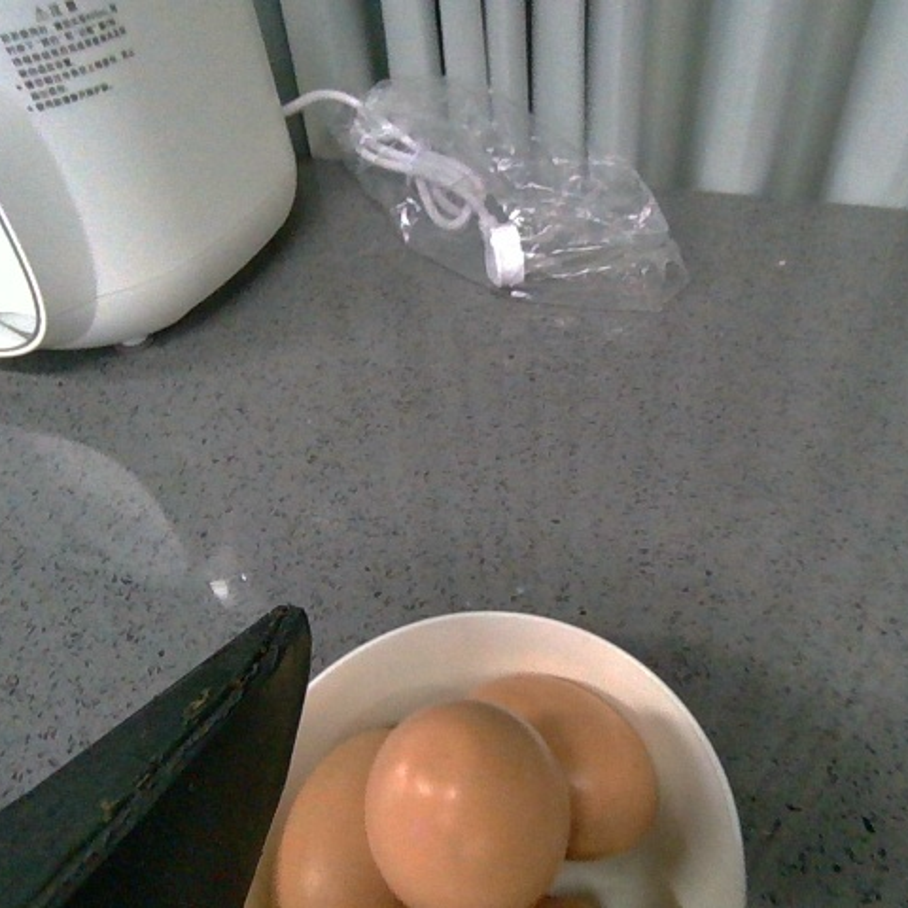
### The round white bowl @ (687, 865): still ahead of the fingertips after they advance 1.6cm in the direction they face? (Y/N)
Y.

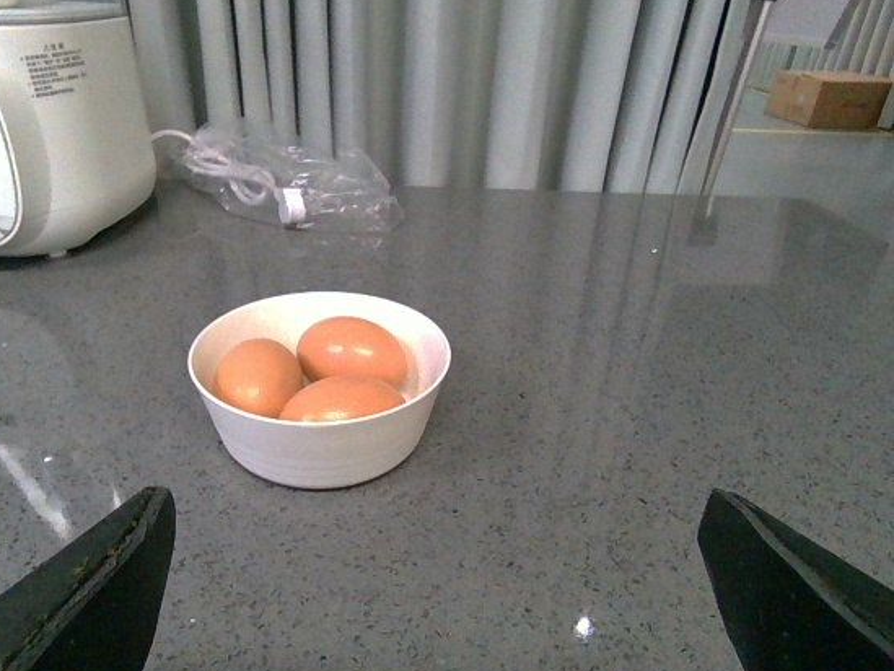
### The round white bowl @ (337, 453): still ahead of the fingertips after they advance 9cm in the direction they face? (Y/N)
Y.

